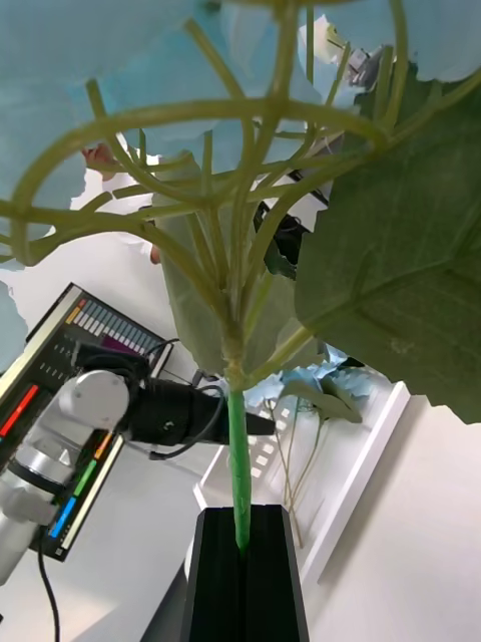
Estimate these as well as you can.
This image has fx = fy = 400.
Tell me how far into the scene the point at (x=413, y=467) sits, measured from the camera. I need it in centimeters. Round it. 49 cm
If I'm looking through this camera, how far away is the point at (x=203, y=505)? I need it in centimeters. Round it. 66 cm
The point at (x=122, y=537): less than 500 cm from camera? yes
